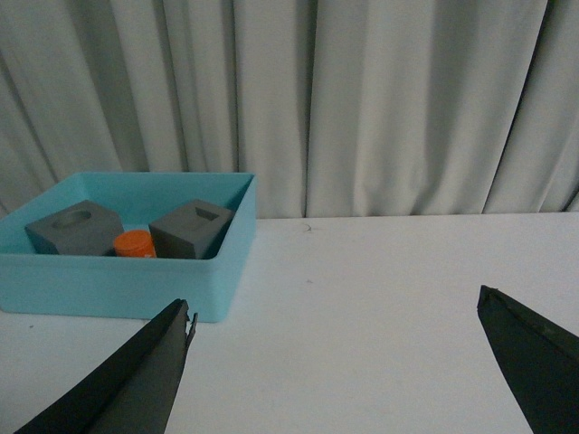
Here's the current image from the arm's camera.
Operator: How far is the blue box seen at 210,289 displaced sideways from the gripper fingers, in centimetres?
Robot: left 9.8
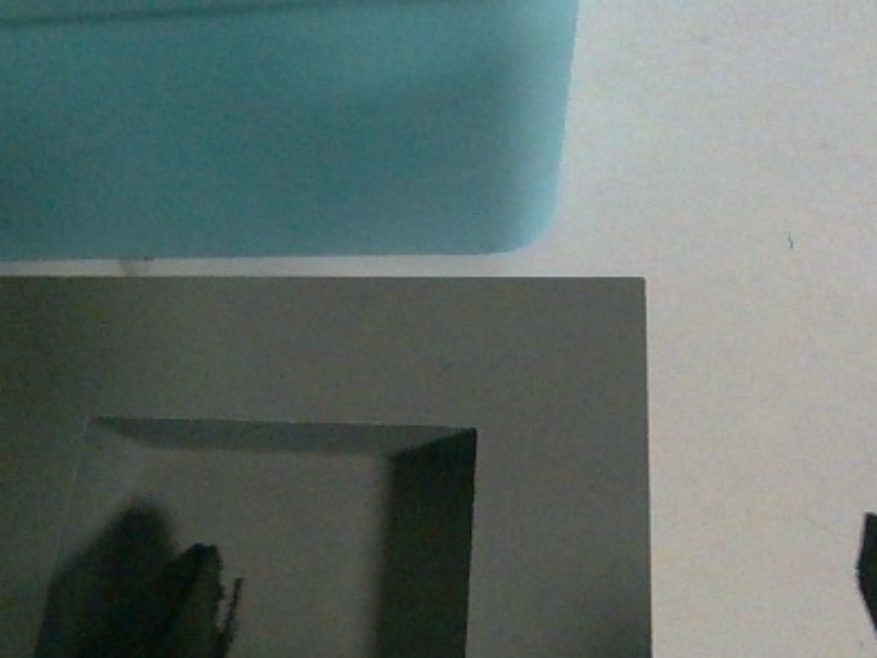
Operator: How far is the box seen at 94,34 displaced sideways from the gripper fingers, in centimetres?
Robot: left 5.9
